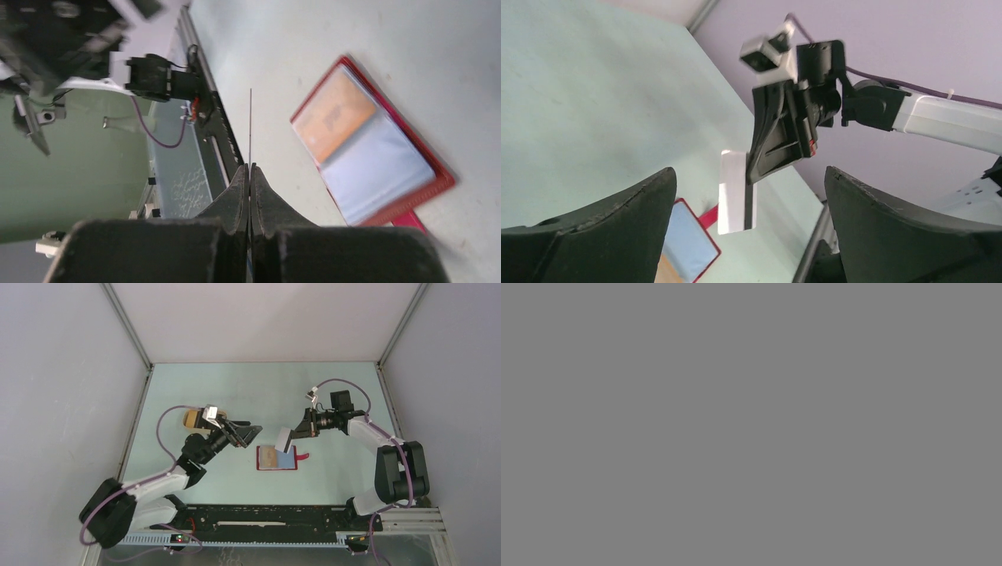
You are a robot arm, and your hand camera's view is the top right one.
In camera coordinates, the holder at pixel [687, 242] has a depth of 34.4 cm.
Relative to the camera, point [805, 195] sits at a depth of 69.8 cm.
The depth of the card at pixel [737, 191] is 27.2 cm.
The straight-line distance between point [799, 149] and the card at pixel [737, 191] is 9.8 cm.
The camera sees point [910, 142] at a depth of 67.4 cm.
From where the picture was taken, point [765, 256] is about 44.8 cm away.
